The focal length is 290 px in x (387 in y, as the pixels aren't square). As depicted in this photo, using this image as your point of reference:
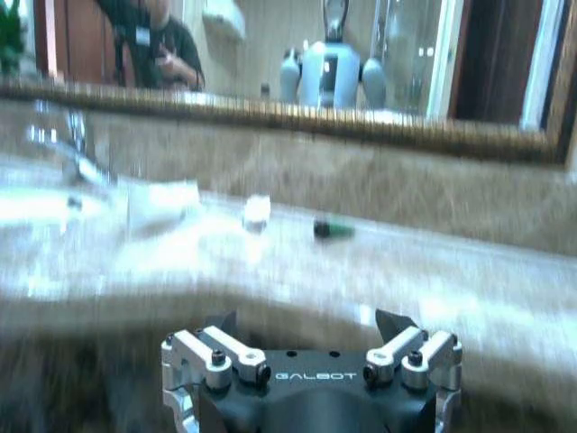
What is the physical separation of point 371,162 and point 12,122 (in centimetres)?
102.7

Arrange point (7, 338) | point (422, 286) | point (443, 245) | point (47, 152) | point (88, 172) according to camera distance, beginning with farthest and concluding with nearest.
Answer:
point (47, 152), point (88, 172), point (443, 245), point (422, 286), point (7, 338)

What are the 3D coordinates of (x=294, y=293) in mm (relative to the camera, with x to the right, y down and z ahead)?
(2, 56, 314)

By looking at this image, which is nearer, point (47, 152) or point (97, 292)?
point (97, 292)

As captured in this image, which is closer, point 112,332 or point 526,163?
point 112,332

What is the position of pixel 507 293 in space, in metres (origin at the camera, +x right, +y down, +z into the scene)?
(0.278, 0.067, 0.378)

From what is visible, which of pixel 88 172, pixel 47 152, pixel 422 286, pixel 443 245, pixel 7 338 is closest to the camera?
pixel 7 338

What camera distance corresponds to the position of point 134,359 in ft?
1.032

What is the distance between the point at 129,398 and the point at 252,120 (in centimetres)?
49.2

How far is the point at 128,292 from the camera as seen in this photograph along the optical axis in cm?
28.6

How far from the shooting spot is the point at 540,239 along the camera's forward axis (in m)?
0.565

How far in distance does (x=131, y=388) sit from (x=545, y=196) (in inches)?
28.57

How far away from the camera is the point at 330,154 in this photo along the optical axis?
653 millimetres

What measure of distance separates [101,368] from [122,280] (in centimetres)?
9.0

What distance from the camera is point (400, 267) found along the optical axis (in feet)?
1.371

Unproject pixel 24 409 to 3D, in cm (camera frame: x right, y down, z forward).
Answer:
(-27.9, 14.5, 30.6)

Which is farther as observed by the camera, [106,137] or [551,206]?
[106,137]

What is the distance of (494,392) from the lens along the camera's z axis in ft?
0.902

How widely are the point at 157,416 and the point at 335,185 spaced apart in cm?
46.7

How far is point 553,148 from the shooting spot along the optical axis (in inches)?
21.39

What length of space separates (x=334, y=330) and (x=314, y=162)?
406 millimetres

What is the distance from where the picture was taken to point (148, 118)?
0.753 m

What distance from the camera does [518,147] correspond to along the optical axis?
21.99 inches
